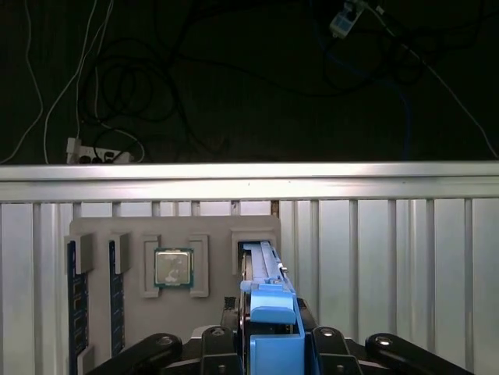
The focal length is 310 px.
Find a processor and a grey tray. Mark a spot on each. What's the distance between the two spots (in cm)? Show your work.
Processor: at (173, 268), depth ≈ 29.0 cm
Grey tray: at (211, 230), depth ≈ 30.2 cm
Gap across the image ≈ 4.9 cm
Depth gap = 30.2 - 29.0 = 1.2 cm
Distance = √(gap across the image² + depth gap²) = √(4.9² + 1.2²) = 5.0 cm
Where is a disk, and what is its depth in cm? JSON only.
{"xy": [263, 262], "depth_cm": 20.2}
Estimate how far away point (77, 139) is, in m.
1.135
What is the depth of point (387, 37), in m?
1.153
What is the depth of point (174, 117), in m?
1.149
